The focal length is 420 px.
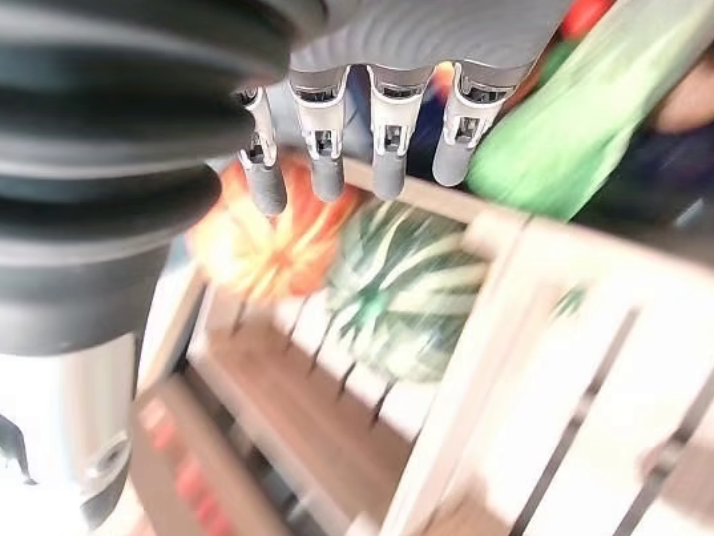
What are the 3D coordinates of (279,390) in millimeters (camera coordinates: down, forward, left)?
(198, 665, 124)

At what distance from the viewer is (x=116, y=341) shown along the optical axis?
0.215 ft

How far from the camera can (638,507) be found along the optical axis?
39.7cm

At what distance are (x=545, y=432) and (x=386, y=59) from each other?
0.48 m

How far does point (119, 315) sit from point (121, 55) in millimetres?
37

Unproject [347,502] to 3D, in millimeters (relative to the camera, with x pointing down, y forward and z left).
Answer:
(286, 494, 11)

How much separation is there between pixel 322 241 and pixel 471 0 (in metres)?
0.45

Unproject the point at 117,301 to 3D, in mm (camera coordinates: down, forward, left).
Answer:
(5, 62, 35)

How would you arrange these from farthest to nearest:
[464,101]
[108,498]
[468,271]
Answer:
[468,271], [464,101], [108,498]

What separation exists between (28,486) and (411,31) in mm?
97

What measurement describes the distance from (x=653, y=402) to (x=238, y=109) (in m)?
0.48

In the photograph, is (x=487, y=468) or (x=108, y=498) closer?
(x=108, y=498)

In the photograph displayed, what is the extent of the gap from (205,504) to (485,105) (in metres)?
0.58

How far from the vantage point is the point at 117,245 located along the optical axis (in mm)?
54

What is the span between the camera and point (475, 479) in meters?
0.49

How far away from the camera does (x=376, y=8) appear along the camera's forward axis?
68 millimetres

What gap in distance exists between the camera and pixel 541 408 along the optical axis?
18.10 inches

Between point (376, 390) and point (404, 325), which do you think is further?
point (376, 390)

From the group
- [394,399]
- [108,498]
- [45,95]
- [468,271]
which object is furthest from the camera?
[394,399]

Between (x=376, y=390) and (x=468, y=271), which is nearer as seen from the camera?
(x=468, y=271)

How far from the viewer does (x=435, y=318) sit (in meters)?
0.42

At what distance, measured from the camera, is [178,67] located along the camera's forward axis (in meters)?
0.05

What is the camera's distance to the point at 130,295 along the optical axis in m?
0.06
